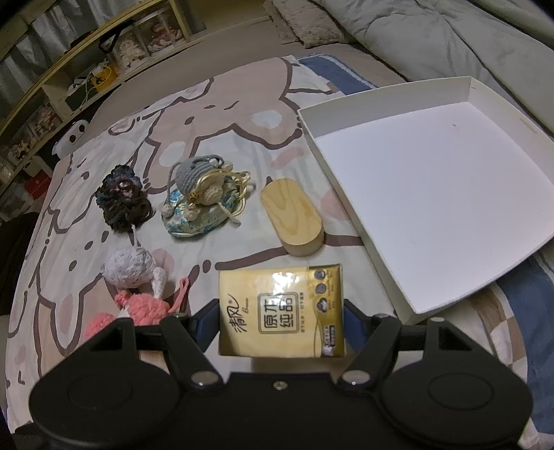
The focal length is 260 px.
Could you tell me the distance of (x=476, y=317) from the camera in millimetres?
167

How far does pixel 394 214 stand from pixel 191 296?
0.726ft

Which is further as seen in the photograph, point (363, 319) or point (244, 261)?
point (244, 261)

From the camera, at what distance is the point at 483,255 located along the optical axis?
193mm

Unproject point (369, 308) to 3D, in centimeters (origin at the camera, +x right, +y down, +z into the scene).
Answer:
(7.3, 5.8, 20.4)

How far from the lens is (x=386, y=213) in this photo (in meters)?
0.244

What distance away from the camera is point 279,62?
472mm

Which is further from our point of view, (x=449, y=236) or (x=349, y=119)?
(x=349, y=119)

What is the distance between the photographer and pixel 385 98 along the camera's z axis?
0.296 meters

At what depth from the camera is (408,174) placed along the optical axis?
0.260m

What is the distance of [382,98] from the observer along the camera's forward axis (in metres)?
0.296

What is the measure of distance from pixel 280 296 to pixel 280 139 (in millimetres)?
273

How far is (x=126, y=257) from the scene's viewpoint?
0.222 meters

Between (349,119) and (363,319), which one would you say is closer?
(363,319)

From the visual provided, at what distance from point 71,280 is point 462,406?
439 millimetres

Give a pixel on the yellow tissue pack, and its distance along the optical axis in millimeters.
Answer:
(282,310), 126 millimeters

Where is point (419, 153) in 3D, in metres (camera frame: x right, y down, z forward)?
(0.169, -0.106, 0.272)

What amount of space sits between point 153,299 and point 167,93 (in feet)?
2.012
